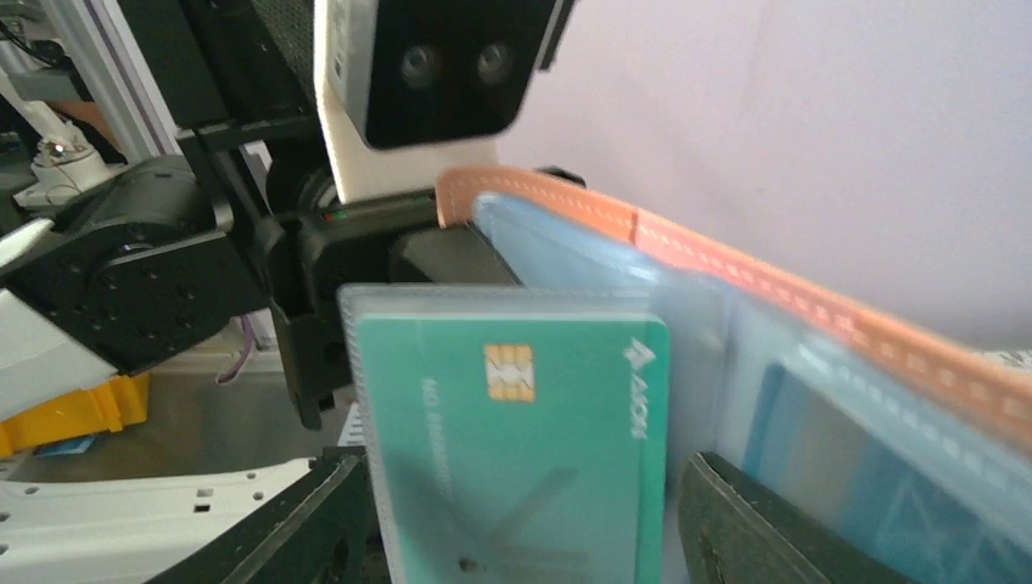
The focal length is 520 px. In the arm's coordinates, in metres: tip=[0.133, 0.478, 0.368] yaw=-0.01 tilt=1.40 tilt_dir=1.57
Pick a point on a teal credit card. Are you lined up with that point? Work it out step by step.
Teal credit card: pixel (514, 389)
Going straight down, the gripper lands at: (530, 502)
Gap right in the image: about -0.002 m
Gap up in the image: about 0.004 m
Image right, in the arm's axes = (cos(yaw), sin(yaw)) = (cos(-0.01), sin(-0.01)) = (1.000, -0.010)
Image up, in the arm's axes = (-sin(yaw), cos(yaw)) = (0.010, 1.000)
Move = gap right * image right + gap up * image up = -0.002 * (1.000, -0.010) + 0.004 * (0.010, 1.000) = (-0.002, 0.004) m
Target = tip + move = (0.133, 0.478) + (-0.002, 0.004) = (0.131, 0.482) m
Distance to move = sqrt((-0.002)^2 + 0.004^2) = 0.004 m
Lined up (within 0.02 m)? 0.004 < 0.02, so yes
